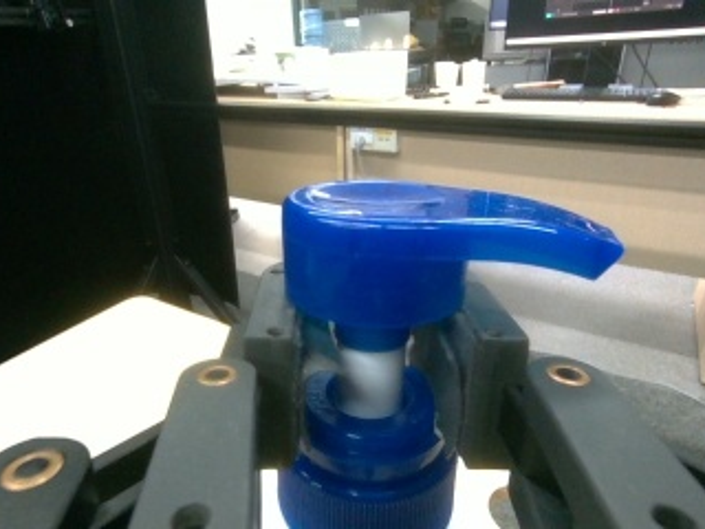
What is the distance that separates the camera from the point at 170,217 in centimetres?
148.0

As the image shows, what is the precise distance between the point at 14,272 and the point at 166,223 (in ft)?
1.434

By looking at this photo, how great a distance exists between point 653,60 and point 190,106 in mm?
1889

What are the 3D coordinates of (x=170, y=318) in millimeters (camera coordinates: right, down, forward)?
(-238, 71, 610)

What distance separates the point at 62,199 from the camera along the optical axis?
4.197 ft

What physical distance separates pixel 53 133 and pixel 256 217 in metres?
1.604

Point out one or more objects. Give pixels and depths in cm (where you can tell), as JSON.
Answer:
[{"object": "spout", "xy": [536, 236]}, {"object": "pump bottle", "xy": [371, 439], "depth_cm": 7.3}]

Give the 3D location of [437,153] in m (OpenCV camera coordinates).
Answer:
(0.270, -0.359, 1.568)

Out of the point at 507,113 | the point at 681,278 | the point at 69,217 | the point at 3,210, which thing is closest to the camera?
the point at 507,113

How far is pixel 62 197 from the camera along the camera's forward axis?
1.278m

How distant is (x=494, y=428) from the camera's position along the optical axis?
76 mm

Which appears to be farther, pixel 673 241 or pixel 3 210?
pixel 673 241

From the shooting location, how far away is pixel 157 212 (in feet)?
4.725

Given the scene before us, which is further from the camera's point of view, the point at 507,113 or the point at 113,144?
the point at 113,144

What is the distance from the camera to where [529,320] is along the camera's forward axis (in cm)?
177.9

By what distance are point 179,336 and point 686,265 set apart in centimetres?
136.9

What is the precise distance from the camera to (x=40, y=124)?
1.194 meters

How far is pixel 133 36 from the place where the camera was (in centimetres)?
125.6
